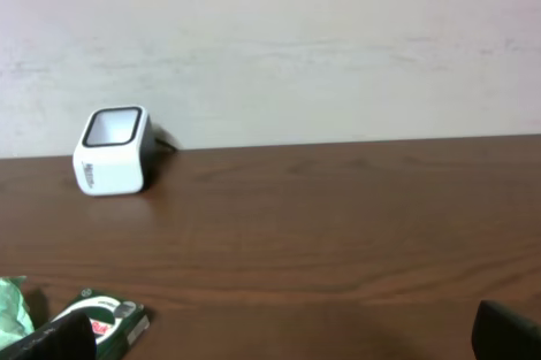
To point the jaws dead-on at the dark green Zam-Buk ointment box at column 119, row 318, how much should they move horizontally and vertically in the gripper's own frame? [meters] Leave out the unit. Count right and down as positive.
-0.120, 0.125
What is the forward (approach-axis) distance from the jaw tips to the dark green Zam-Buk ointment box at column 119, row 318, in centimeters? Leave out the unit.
15.0
